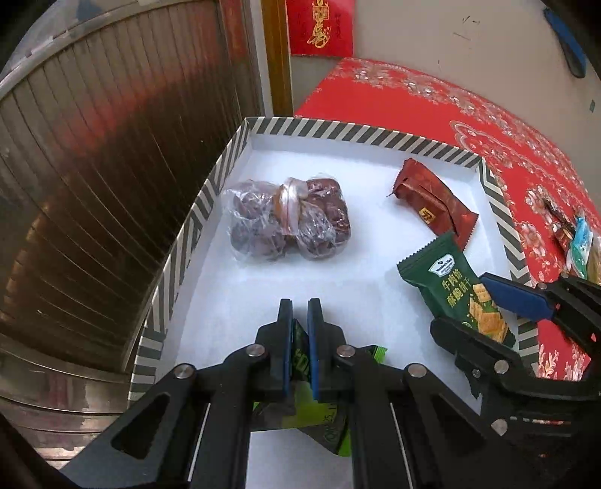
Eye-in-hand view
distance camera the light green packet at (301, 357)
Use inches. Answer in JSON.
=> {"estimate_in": 3.8}
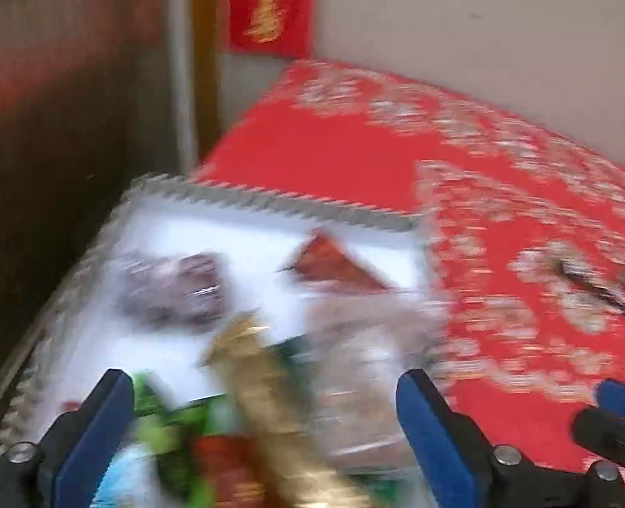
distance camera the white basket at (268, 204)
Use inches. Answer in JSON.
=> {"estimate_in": 11.6}
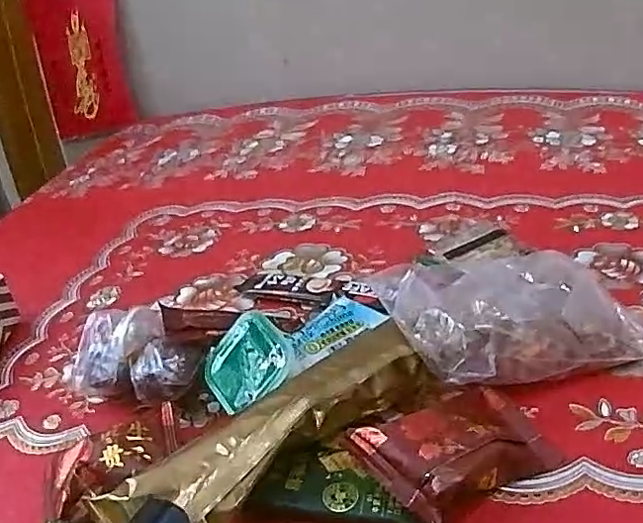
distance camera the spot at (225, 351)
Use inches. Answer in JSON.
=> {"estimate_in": 11.6}
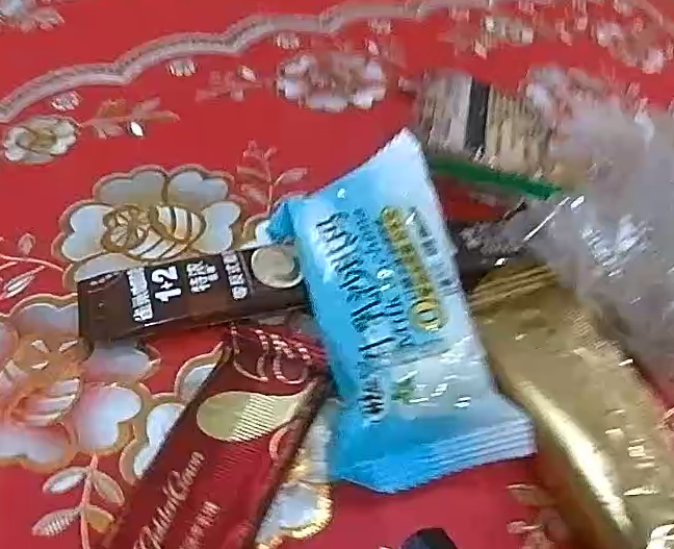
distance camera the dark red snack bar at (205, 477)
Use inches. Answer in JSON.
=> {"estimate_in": 5.3}
